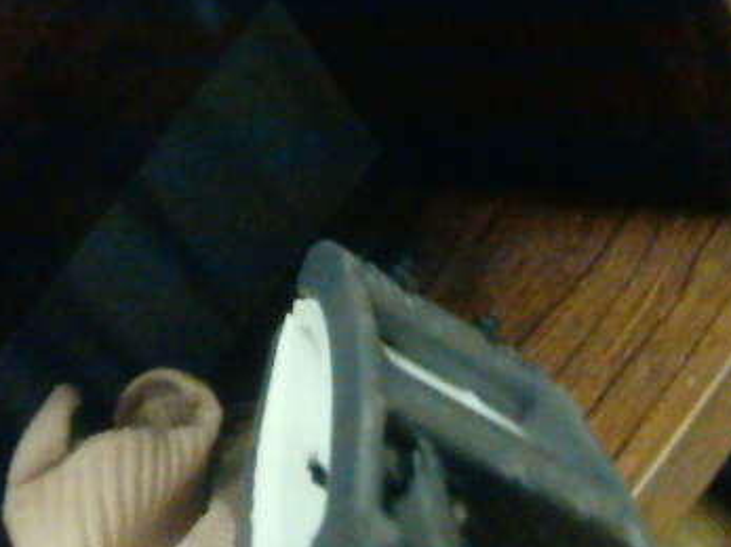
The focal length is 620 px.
which farther the spot at column 456, row 232 vs the spot at column 609, row 5: spot at column 456, row 232
the spot at column 563, row 28 observed depth (inches): 5.4
closer one (the spot at column 595, row 203, the spot at column 529, row 181): spot at column 595, row 203
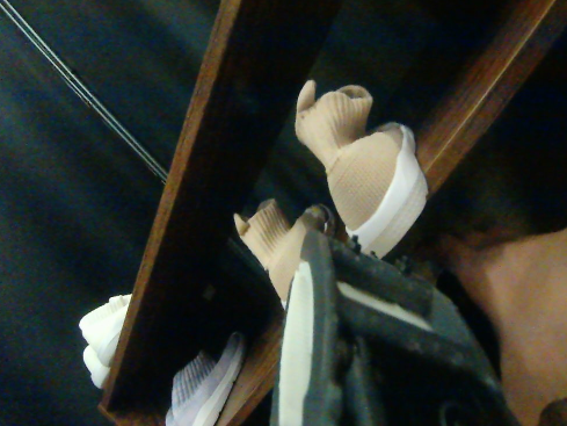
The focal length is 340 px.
which farther the spot at column 424, row 182 vs the spot at column 193, row 351: spot at column 193, row 351
the spot at column 222, row 115 observed depth (inches): 8.5
closer one (the spot at column 197, row 195, the spot at column 130, row 336): spot at column 197, row 195
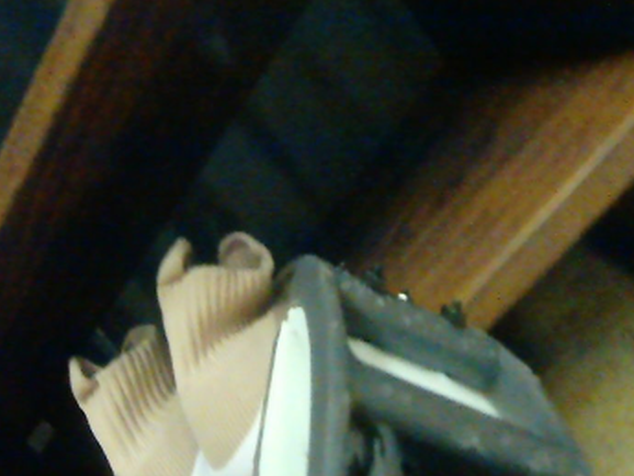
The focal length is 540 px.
which farther the spot at column 585, row 274 vs the spot at column 607, row 473: spot at column 585, row 274
the spot at column 166, row 364 observed depth (inches): 8.7
closer one (the spot at column 138, row 425, the spot at column 633, row 35): spot at column 633, row 35
